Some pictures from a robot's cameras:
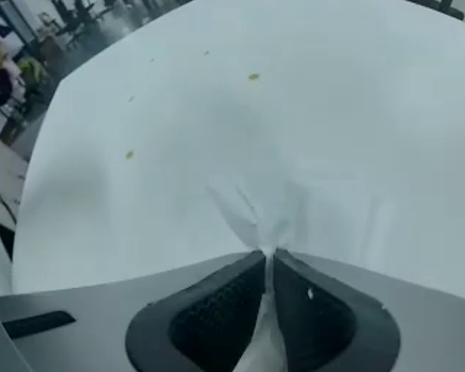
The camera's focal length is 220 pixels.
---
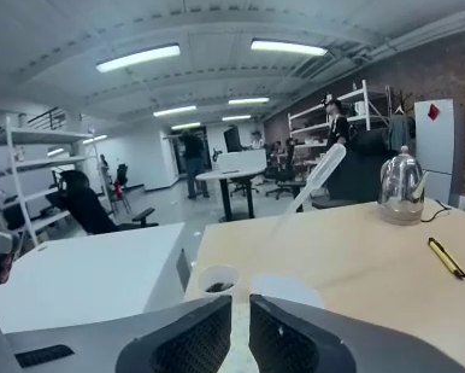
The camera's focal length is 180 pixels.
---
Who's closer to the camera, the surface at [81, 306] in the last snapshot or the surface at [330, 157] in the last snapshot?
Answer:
The surface at [330, 157] in the last snapshot is in front.
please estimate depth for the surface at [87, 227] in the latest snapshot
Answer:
It's roughly 1138 mm from the lens.
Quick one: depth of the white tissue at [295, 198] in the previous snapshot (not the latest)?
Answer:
Maybe 126 mm.
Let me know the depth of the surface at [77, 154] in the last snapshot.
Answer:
About 3040 mm from the camera.
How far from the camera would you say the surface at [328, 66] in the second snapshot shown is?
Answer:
3054 mm, roughly.
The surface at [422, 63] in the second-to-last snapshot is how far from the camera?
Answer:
Its depth is about 131 mm.
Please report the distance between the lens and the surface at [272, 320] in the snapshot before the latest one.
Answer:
The depth is 115 mm.
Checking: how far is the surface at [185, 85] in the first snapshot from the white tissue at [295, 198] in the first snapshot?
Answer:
The distance is about 180 mm.
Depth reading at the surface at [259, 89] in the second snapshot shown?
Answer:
It's about 4876 mm away.
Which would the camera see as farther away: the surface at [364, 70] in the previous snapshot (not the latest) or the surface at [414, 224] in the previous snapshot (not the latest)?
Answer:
The surface at [364, 70] in the previous snapshot (not the latest), it's more distant.
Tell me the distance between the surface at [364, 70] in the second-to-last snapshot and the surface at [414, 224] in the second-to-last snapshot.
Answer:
About 136 mm.
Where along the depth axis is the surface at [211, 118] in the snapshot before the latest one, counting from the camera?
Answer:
184 mm, roughly.
